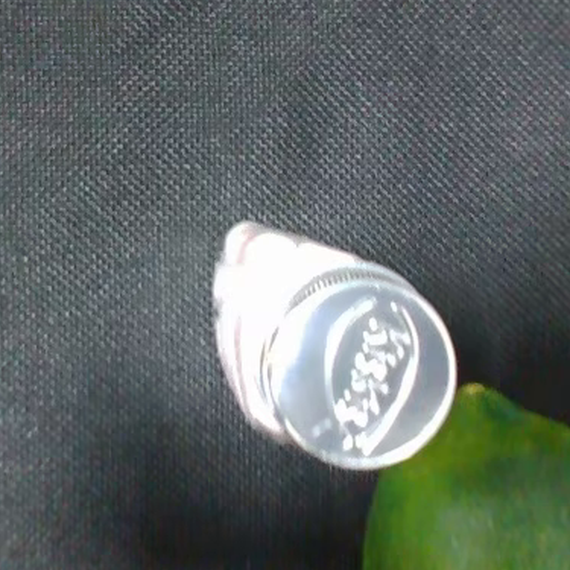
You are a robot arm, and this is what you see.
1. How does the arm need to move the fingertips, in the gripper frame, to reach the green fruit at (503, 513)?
1.9in right, 1.3in down and 1.2in forward.
